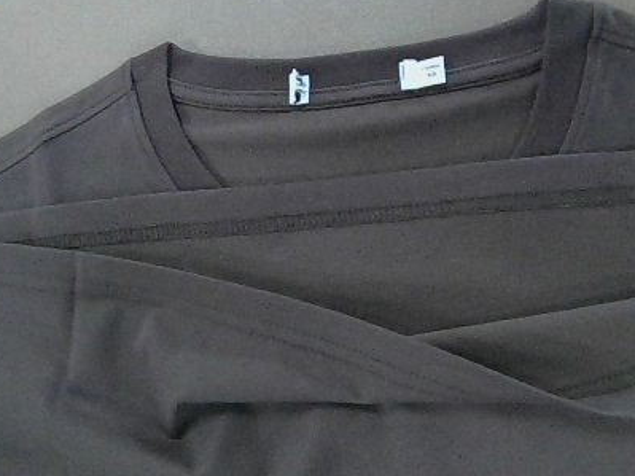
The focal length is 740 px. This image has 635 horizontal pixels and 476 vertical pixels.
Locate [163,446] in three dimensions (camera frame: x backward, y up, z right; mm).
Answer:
(-337, -95, -70)

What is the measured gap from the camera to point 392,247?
12.64 inches

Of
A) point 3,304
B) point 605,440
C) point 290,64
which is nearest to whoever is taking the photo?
point 605,440

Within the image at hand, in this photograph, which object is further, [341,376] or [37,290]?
[37,290]

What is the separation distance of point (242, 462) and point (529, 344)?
136 mm

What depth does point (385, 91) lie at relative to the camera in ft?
1.056

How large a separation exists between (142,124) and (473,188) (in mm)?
154

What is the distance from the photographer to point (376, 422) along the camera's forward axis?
1.055 ft

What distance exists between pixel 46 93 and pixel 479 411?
247mm

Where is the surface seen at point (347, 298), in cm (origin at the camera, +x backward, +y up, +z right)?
(-32.4, -2.7, 1.3)

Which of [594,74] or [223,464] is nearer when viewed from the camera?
[594,74]

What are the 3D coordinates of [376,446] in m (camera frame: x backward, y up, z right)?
(-0.321, -0.090, 0.025)

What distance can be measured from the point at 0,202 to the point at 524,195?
0.804 ft

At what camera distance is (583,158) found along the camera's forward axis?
30.7 cm

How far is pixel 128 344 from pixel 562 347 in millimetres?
193

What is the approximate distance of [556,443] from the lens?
1.010ft

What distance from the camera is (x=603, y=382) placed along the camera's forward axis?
305mm

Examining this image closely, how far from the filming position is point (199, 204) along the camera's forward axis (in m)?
0.337

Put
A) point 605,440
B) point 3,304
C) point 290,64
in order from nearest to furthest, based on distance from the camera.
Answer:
point 605,440
point 290,64
point 3,304

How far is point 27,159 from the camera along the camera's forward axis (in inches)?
13.90

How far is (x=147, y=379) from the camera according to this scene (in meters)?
0.340

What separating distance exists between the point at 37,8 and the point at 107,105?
0.060 m
